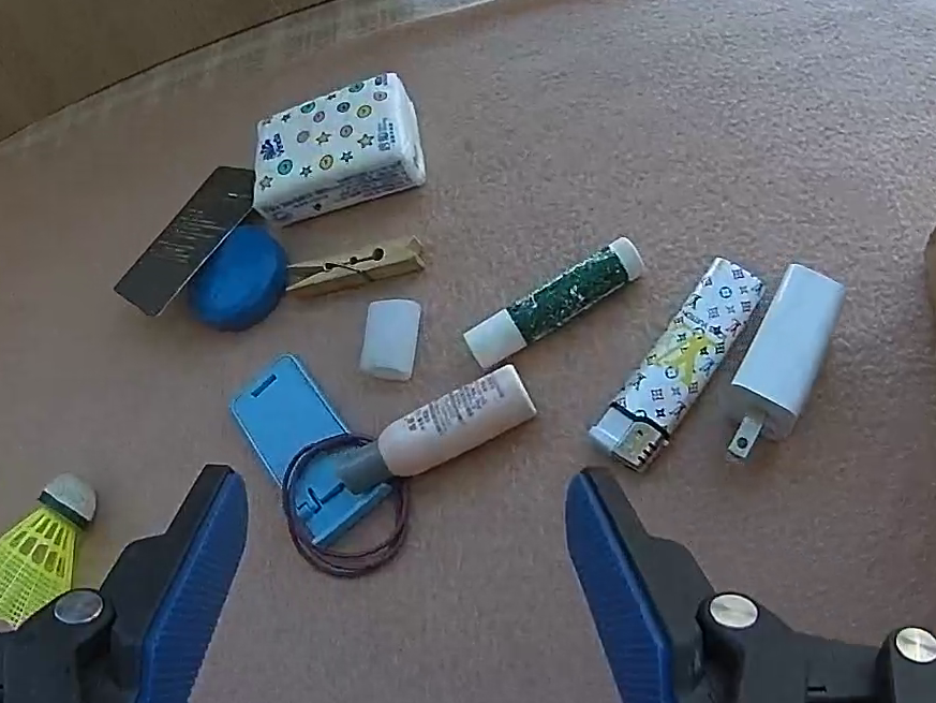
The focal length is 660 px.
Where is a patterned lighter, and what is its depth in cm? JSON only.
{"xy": [682, 359], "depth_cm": 21.0}
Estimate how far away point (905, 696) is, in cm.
5.1
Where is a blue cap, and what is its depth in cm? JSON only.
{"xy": [236, 291], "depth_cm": 29.1}
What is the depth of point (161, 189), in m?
0.366
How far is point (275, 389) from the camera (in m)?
0.272
